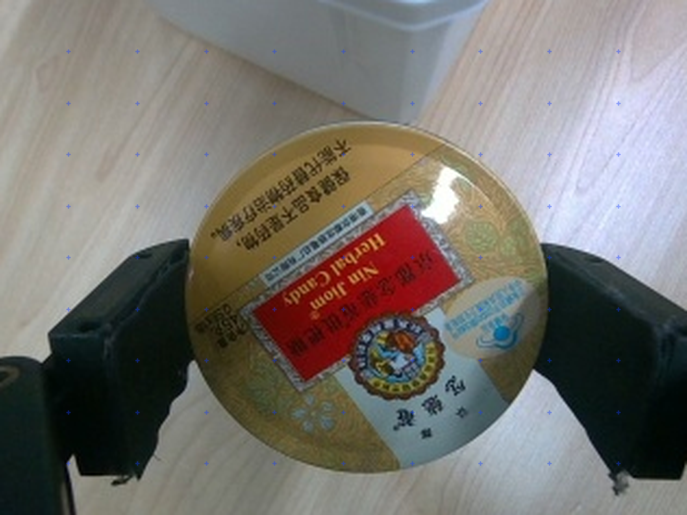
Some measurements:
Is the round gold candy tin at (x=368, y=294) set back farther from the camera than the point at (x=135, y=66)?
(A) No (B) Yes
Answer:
A
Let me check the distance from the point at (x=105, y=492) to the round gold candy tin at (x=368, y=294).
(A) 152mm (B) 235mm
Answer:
B
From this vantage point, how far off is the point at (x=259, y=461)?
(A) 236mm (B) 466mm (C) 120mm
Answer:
A
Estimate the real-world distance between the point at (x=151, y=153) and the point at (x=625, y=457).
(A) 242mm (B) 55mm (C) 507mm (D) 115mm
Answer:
A
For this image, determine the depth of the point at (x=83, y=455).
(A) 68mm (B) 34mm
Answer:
A
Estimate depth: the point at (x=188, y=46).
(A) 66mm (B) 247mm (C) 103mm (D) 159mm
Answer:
B
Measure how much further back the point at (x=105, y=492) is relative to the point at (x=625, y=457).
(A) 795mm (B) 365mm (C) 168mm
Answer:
C
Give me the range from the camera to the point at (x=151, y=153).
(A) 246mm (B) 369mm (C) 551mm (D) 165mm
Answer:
A
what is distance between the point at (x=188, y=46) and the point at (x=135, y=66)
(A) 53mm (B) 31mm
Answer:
B
